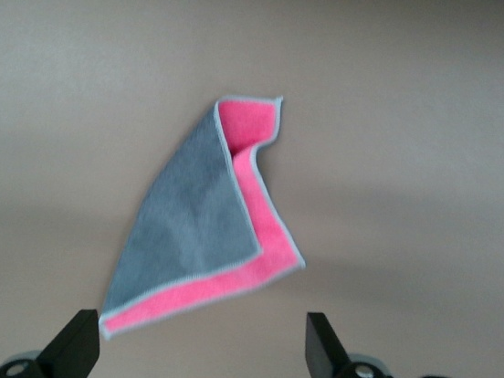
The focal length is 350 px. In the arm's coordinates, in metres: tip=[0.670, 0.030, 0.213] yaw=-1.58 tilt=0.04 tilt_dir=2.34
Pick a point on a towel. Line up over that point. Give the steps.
Towel: pixel (199, 222)
Going straight down, the gripper lands at: (222, 222)
Error right in the image ≈ -0.023 m
Error up in the image ≈ 0.000 m
Image right, in the arm's axes = (cos(yaw), sin(yaw)) = (cos(-1.58), sin(-1.58)) = (-0.009, -1.000)
Image up, in the arm's axes = (-sin(yaw), cos(yaw)) = (1.000, -0.009)
Move = error right × image right + error up × image up = -0.023 × (-0.009, -1.000) + 0.000 × (1.000, -0.009) = (0.000, 0.023) m
Goal = tip + move = (0.670, 0.030) + (0.000, 0.023) = (0.670, 0.053) m
Distance to move = √(0.000² + 0.023²) = 0.023 m
Lined up before the move (within 0.02 m)? 0.023 ≥ 0.02, so no
